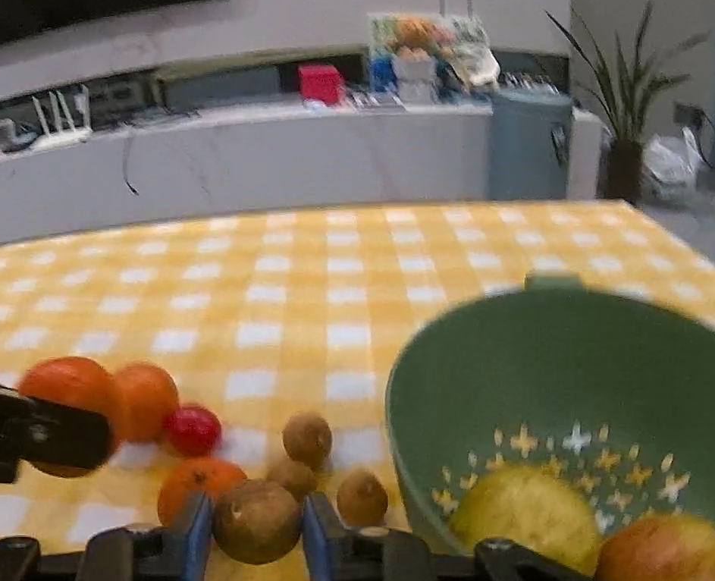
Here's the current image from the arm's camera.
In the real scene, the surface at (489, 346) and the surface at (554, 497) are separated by 0.102 m, point to point.
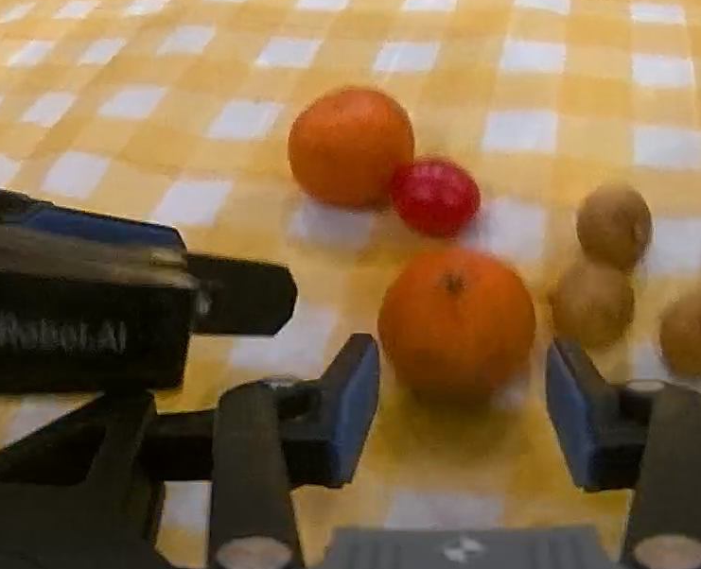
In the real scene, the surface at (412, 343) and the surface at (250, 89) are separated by 0.191 m, point to point.
